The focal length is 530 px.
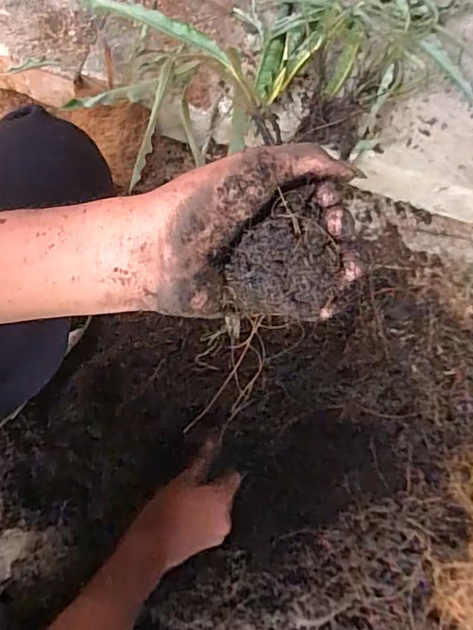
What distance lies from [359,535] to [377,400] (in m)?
0.15

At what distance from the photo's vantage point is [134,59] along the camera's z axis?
647mm

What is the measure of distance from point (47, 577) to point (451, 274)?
25.66 inches

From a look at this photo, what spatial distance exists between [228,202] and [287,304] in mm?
59

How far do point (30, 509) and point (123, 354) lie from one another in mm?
220

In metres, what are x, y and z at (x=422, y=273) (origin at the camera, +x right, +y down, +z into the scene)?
(0.253, -0.069, 0.782)

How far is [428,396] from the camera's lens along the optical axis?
769mm

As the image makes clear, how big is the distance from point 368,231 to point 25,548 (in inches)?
24.01

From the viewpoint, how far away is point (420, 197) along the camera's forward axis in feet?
2.54

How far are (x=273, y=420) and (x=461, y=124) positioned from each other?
1.563 feet

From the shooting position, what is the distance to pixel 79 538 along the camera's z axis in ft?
2.36

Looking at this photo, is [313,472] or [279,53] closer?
[279,53]

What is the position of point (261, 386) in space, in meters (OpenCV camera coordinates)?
(0.026, 0.082, 0.738)

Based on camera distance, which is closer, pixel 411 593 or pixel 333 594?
pixel 333 594

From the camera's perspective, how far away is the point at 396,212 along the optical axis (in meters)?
0.80

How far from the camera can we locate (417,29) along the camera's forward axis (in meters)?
0.73

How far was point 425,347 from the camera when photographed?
74.9cm

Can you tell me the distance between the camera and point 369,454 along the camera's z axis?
755mm

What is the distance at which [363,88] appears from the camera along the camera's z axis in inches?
27.53

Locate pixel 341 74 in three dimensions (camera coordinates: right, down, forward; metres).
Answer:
(0.146, -0.337, 0.700)

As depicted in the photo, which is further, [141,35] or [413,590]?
[413,590]
